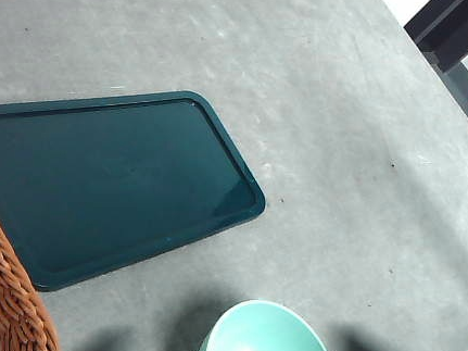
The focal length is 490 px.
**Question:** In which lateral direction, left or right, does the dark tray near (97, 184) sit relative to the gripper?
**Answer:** left

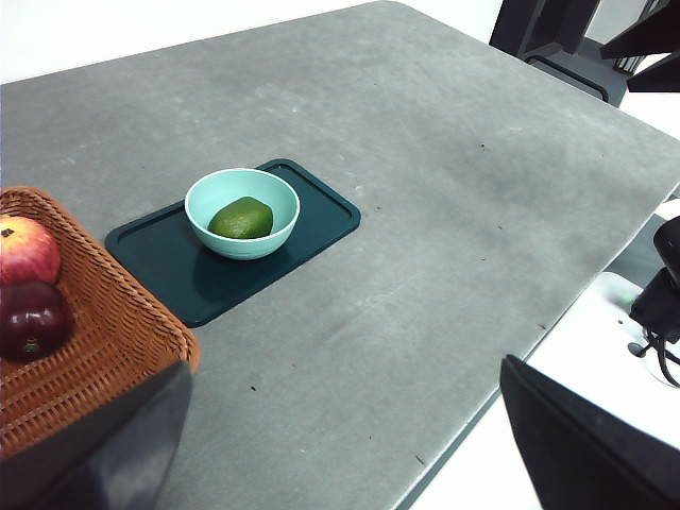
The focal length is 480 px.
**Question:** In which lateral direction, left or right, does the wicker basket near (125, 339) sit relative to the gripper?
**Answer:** left

